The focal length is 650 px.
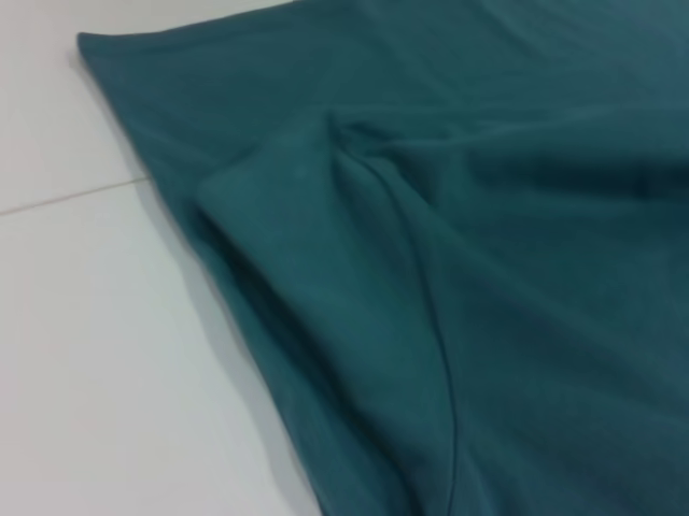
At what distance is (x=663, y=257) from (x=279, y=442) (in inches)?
7.32

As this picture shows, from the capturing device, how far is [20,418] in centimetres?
23.1

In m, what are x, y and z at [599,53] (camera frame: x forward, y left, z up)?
(0.420, -0.166, 0.133)

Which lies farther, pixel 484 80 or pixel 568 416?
pixel 484 80

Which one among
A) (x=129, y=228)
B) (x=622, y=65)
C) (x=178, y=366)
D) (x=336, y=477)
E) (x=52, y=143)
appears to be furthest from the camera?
(x=622, y=65)

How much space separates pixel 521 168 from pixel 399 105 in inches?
3.21

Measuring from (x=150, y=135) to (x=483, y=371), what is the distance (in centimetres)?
21.4

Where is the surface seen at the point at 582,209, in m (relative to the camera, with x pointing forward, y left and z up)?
(0.311, -0.116, 0.025)

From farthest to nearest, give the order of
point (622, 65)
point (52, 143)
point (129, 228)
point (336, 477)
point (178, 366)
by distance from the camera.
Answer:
point (622, 65) > point (52, 143) > point (129, 228) > point (178, 366) > point (336, 477)

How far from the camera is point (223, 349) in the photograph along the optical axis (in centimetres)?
25.3

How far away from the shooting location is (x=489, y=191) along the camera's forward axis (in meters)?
0.319

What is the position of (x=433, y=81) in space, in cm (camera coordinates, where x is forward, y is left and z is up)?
(39.1, -5.7, 10.8)

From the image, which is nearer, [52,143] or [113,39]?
[52,143]

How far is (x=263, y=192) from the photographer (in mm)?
316

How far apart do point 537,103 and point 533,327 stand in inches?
6.68

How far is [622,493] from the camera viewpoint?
208 millimetres

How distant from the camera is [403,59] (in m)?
0.408

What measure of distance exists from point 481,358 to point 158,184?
0.577ft

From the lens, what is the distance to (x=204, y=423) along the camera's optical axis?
9.08 inches

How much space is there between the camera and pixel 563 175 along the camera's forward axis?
327 mm

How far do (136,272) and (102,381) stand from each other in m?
0.056

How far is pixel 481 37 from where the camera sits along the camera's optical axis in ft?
1.414

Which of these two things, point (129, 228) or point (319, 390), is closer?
point (319, 390)
